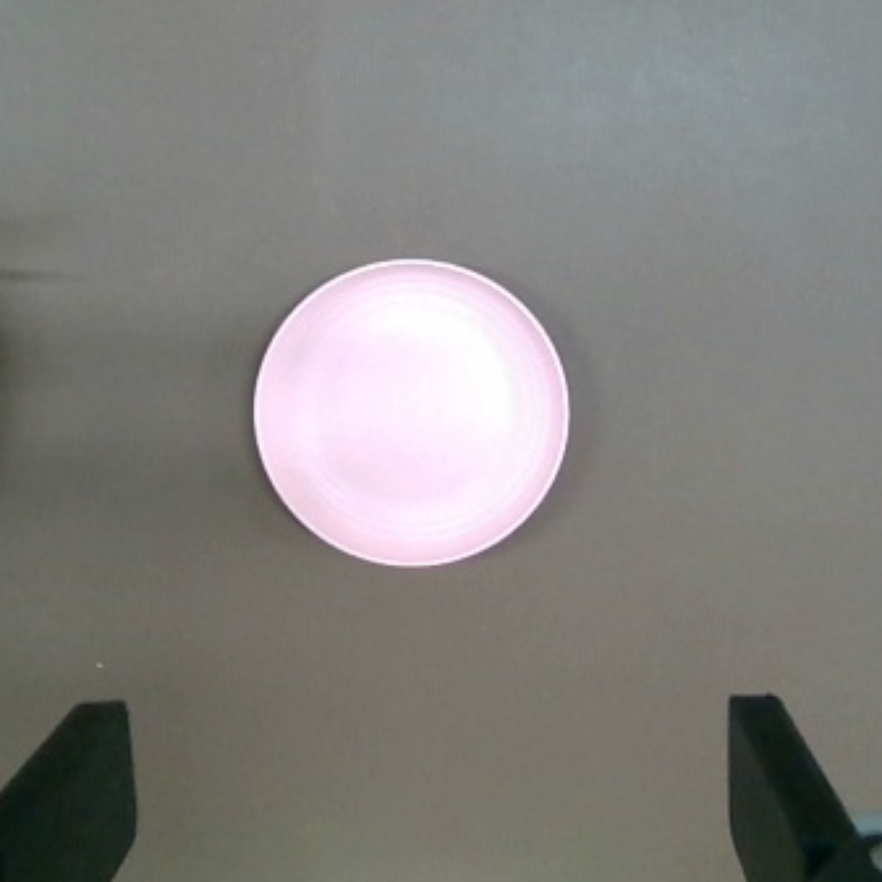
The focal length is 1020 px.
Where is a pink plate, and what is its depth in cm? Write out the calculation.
Pixel: (412, 409)
Opposite edges: (255, 413), (569, 413)
Apparent span = 569 - 255 = 314 px
Physical span ≈ 19.7 cm
Distance from the camera = focal length * physical span / apparent span = 1020 * 19.7 / 314 = 64.0 cm
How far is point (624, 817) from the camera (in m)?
0.703
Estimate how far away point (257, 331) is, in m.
0.645
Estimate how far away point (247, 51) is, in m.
0.620
